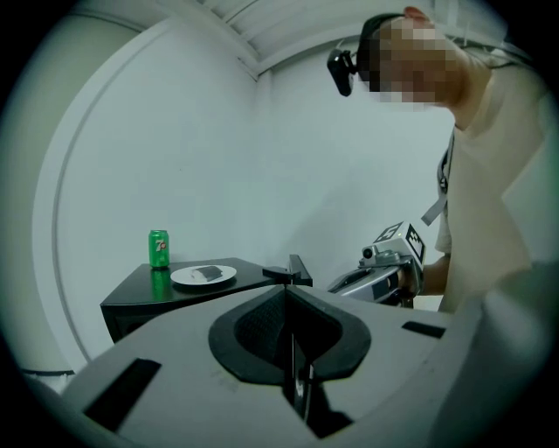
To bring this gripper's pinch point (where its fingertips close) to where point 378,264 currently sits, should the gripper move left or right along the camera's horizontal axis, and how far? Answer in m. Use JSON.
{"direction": "right", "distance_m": 0.146}

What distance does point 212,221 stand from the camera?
1.995 feet

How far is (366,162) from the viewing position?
55.7 centimetres

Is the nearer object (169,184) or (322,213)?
(169,184)

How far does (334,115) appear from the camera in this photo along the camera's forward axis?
633 millimetres

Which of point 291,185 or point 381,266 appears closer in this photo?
point 381,266

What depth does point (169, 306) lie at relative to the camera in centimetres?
14.3

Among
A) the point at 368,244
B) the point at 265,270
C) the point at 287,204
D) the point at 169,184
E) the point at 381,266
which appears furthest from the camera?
the point at 287,204

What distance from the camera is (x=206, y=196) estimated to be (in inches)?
23.00

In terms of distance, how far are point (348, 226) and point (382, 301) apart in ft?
1.647

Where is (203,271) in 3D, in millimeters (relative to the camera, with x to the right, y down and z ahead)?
(-171, 107, 254)

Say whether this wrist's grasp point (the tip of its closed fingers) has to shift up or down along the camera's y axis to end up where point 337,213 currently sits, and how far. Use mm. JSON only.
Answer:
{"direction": "up", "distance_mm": 95}

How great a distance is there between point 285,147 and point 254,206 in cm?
41.9

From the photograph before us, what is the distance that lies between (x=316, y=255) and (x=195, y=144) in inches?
31.95

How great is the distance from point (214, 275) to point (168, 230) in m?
0.359

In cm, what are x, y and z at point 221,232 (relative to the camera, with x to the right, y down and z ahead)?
(-31.0, 5.1, 64.6)

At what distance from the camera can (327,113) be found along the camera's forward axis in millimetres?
656

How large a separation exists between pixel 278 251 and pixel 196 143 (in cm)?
70.5

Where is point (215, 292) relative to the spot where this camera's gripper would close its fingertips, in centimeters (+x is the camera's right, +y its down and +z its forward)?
(-12.4, 7.0, 9.3)

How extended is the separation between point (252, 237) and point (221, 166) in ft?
1.467

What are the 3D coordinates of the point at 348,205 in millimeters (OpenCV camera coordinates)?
(322, -83, 588)

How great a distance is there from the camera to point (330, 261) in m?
0.601

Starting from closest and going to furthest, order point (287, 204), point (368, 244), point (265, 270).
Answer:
1. point (265, 270)
2. point (368, 244)
3. point (287, 204)

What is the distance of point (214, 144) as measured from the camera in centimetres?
61.5

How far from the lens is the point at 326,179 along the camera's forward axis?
645mm

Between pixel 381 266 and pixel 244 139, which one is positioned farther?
pixel 244 139

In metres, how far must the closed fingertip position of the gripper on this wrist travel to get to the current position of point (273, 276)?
0.206
